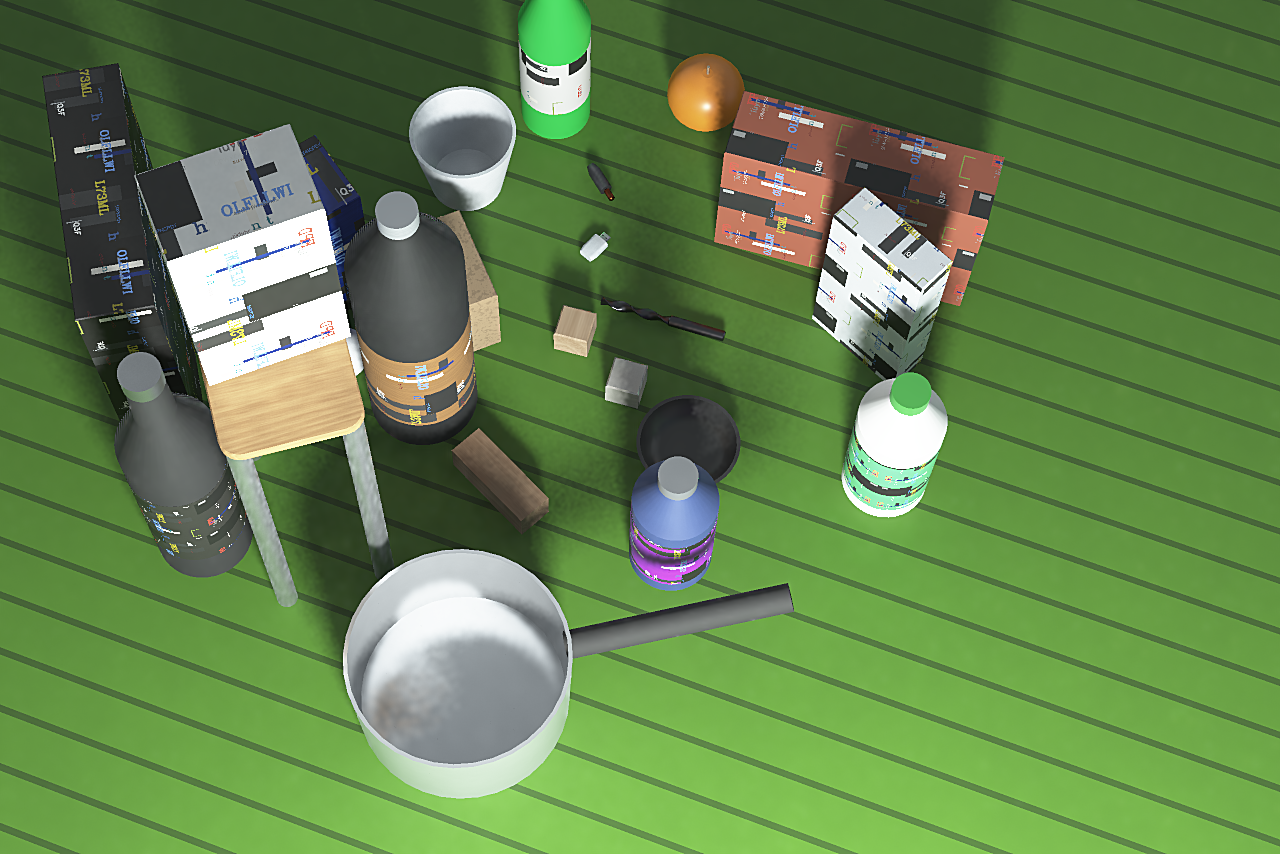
### Which one's further back, the cup near (463, 145) or the bottle near (179, 473)? Return JSON.
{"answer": "cup"}

### Can you measure the cup near (463, 145) to the box near (880, 286) in feet? Return JSON.
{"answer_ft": 1.3}

### How far back from the lens is the box near (880, 286) in feet? Return JSON.
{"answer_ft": 5.8}

### how far is the surface at (839, 585) from the bottle near (179, 473) in real life
Measure in feet. Return JSON.
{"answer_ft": 1.7}

### Guess how far the surface at (1021, 187) is from the lens. Measure in feet. Return JSON.
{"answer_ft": 6.5}

### Find the depth of the surface at (754, 473). Measure in feet. Return JSON.
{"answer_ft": 6.1}

